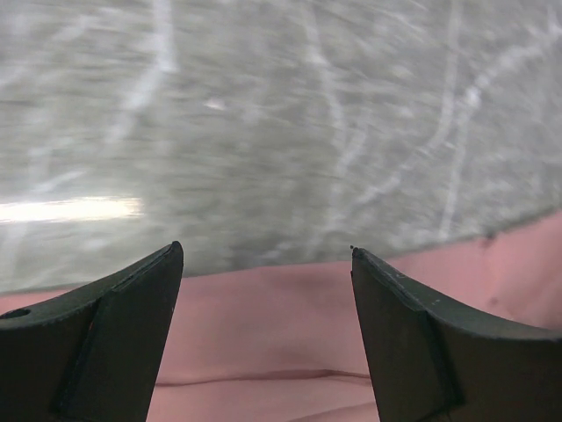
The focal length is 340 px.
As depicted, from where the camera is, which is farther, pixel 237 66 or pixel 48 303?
pixel 237 66

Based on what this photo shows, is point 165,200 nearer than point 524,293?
Yes

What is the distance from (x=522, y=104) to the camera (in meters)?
0.33

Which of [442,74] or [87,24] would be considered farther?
[442,74]

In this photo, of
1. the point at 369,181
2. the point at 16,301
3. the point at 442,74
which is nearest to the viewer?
the point at 16,301

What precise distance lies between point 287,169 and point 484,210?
0.19 metres

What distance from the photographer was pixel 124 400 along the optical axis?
96 millimetres

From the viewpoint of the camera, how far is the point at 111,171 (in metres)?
0.21

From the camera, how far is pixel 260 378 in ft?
0.77

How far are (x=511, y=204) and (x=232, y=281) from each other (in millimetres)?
265

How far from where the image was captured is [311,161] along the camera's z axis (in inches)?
10.09

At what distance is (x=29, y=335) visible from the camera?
0.06m

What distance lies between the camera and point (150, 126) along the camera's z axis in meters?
0.22

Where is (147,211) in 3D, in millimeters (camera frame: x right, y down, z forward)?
(-85, -1, 220)

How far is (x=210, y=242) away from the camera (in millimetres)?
231

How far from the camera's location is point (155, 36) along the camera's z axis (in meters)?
0.23

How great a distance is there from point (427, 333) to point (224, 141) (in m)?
0.19

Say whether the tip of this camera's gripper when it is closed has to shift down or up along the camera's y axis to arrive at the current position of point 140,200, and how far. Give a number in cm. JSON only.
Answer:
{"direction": "up", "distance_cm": 2.6}

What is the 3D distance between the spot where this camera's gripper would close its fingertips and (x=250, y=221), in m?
0.09

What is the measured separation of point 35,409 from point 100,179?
6.72 inches

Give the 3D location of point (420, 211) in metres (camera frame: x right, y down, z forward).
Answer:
(0.116, -0.002, 0.283)

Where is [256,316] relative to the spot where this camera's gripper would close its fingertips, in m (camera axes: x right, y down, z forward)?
(-0.010, 0.053, 0.086)

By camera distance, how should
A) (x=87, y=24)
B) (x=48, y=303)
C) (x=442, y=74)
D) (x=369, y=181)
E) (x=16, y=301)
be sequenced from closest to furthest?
(x=48, y=303) → (x=16, y=301) → (x=87, y=24) → (x=369, y=181) → (x=442, y=74)

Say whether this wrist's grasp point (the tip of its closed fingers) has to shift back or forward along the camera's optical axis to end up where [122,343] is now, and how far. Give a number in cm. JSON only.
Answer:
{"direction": "back", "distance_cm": 5.4}

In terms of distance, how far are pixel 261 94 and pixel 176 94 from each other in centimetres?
5.9

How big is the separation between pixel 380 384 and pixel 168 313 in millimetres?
81

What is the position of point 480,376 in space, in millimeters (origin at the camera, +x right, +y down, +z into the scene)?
(33, 27, 56)
